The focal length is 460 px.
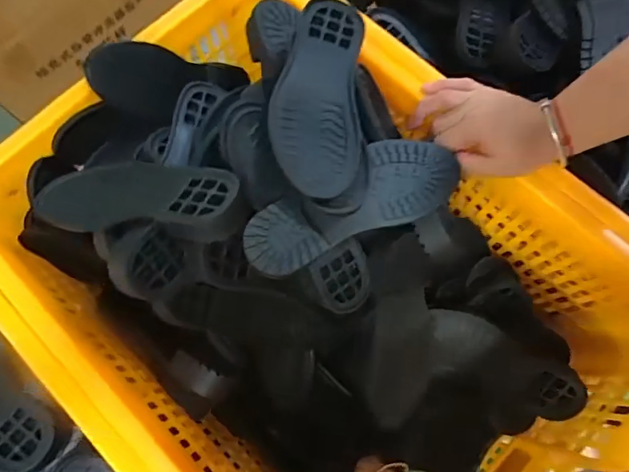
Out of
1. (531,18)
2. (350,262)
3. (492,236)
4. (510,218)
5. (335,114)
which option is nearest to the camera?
(335,114)

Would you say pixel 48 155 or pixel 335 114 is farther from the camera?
pixel 48 155

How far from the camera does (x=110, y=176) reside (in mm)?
437

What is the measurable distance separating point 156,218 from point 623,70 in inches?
15.39

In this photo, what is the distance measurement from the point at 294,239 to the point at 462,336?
23.1cm

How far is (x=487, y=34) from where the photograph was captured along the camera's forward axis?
62.4cm

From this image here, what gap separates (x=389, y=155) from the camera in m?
0.409

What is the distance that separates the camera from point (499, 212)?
49.7cm

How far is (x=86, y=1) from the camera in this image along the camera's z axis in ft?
3.299

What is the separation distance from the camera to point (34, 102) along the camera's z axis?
108.6 centimetres

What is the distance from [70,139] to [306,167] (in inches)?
10.89

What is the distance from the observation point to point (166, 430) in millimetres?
408

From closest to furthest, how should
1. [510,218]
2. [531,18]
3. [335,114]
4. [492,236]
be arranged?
1. [335,114]
2. [510,218]
3. [492,236]
4. [531,18]

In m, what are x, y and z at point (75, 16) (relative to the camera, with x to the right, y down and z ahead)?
(-0.529, -0.486, 1.017)

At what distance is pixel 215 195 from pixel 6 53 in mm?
927

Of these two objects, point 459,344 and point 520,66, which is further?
point 520,66

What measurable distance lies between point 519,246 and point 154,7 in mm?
1046

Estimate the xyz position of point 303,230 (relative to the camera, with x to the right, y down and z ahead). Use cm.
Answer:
(-0.9, -0.5, 38.0)

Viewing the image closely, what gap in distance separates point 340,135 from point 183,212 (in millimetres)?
145

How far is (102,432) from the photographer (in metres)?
0.370

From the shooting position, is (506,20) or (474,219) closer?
(474,219)

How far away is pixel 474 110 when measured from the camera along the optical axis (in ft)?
1.361

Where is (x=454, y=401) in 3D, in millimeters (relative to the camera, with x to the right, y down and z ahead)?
(162, 190, 525)
